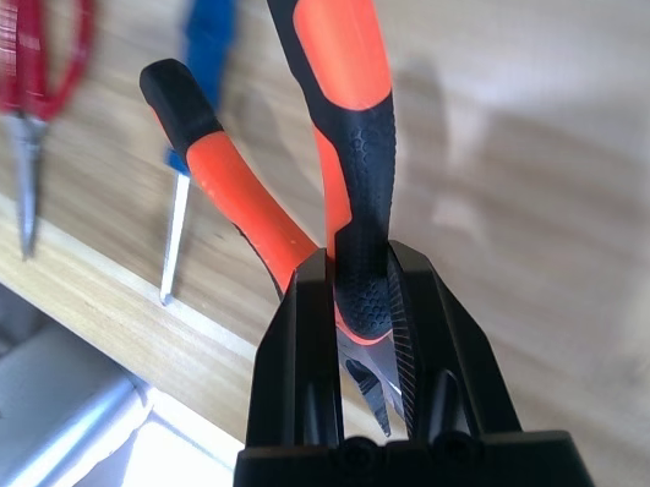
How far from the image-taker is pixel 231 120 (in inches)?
8.90

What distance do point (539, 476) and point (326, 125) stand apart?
0.256 feet

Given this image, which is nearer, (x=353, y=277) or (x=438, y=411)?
(x=438, y=411)

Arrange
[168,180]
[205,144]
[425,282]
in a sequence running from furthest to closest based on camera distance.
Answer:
[168,180] → [205,144] → [425,282]

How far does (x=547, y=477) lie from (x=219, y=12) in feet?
0.681

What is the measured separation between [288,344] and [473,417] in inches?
1.42

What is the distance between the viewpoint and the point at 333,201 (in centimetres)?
12.1

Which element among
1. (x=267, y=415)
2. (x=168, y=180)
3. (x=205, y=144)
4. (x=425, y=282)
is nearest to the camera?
(x=267, y=415)

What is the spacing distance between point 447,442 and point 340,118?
2.68 inches

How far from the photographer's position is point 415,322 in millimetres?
98

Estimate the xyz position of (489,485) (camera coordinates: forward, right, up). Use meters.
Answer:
(0.060, 0.021, -0.030)

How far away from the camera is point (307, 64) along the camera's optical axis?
100 mm

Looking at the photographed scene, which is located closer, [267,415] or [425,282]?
[267,415]

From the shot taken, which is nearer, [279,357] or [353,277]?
[279,357]

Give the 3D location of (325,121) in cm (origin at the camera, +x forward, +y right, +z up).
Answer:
(10.7, 0.0, 2.7)

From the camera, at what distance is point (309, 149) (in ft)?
0.700

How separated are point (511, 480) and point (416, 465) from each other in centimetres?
1.2

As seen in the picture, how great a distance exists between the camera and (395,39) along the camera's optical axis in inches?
7.53

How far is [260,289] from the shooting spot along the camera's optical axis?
23.5 cm

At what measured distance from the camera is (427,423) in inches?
3.48

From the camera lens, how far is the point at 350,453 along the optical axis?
6.6 centimetres

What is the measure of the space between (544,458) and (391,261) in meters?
0.068

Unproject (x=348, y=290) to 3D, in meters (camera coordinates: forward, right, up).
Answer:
(0.133, 0.006, -0.013)
